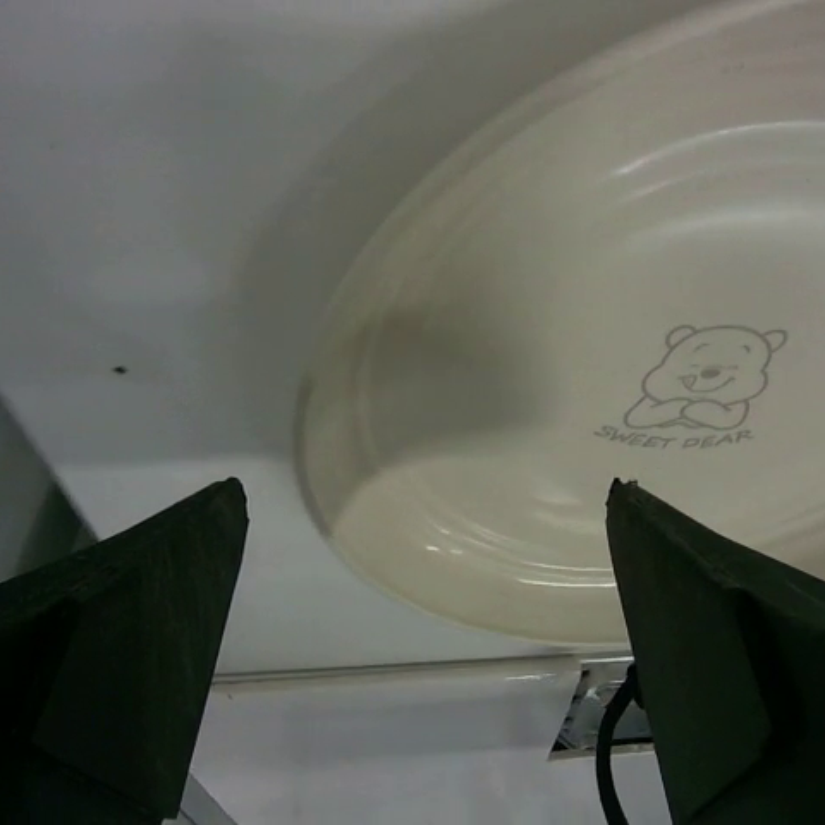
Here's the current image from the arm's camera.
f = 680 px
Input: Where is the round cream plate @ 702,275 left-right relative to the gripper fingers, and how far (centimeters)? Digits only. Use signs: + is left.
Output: -6
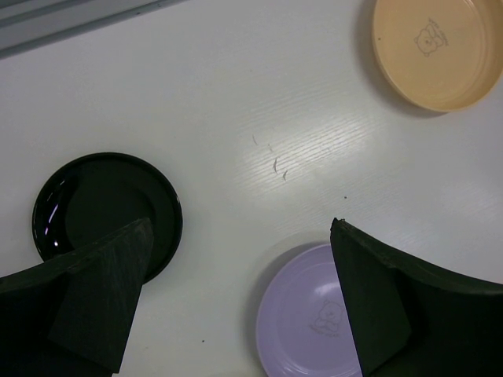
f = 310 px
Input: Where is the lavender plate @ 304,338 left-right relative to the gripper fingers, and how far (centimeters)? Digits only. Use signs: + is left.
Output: -7
